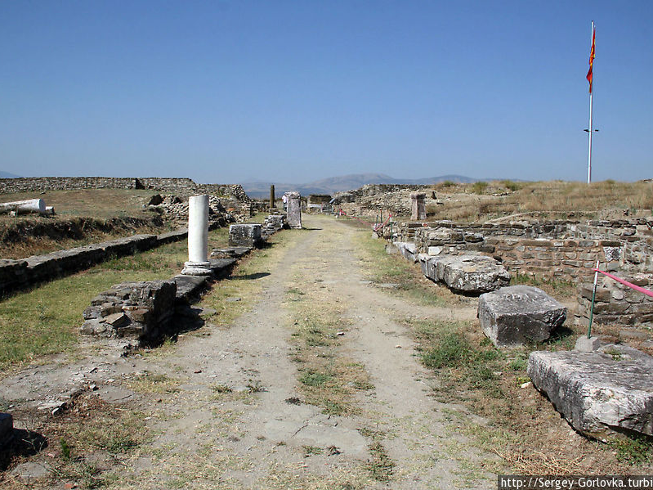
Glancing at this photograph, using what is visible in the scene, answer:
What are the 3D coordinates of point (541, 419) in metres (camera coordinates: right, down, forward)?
(1.73, 1.40, 4.03)

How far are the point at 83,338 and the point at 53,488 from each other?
3.32 m

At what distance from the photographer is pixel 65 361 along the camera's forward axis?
5243mm

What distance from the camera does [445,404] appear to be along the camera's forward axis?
4514 mm

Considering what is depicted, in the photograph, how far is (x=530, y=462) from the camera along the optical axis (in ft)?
11.1

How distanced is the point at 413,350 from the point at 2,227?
1225 centimetres

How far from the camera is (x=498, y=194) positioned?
3170 centimetres

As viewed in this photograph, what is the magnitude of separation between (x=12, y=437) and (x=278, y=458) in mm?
1855

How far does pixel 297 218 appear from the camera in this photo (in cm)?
2651

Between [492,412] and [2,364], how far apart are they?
15.6ft

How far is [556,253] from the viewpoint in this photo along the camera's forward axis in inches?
428

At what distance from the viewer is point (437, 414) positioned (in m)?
4.30

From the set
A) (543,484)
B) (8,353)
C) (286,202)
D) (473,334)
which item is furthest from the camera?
(286,202)

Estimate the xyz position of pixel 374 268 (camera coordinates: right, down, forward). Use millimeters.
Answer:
(1211, 598, 12522)

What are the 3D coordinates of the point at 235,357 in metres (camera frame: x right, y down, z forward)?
(-1.08, 1.33, 5.87)

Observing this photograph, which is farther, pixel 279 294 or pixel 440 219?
pixel 440 219

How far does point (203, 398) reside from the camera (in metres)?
4.52

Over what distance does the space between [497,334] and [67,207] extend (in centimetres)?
2528

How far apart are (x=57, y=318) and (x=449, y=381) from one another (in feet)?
17.5

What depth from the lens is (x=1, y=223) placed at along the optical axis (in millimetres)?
13602

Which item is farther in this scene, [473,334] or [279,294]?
[279,294]

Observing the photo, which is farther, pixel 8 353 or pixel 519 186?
pixel 519 186

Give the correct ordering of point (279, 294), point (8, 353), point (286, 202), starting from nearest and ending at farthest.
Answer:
point (8, 353) → point (279, 294) → point (286, 202)
